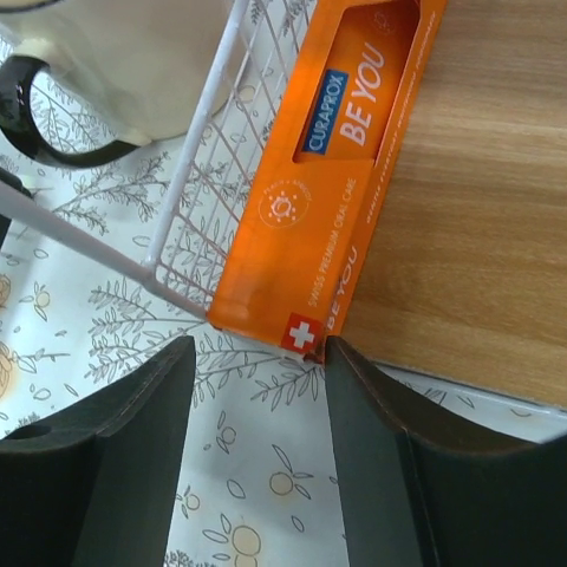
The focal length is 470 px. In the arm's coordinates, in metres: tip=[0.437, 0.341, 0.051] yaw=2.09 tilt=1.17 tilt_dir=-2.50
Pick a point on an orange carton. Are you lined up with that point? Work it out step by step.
Orange carton: pixel (294, 262)
Spot straight below the gripper: (258, 348)
Error right in the image ≈ 0.016 m
Error up in the image ≈ 0.023 m
Image right, in the arm's axes = (cos(yaw), sin(yaw)) = (cos(2.09), sin(2.09)) = (-0.496, 0.868)
Image up, in the arm's axes = (-sin(yaw), cos(yaw)) = (-0.868, -0.496)
Move = error right × image right + error up × image up = 0.016 × (-0.496, 0.868) + 0.023 × (-0.868, -0.496) = (-0.028, 0.002) m
Goal = tip + move = (0.437, 0.341) + (-0.028, 0.002) = (0.409, 0.343) m
Distance to move = √((-0.028)² + 0.002²) = 0.028 m
Lined up (within 0.02 m)? 0.028 ≥ 0.02, so no
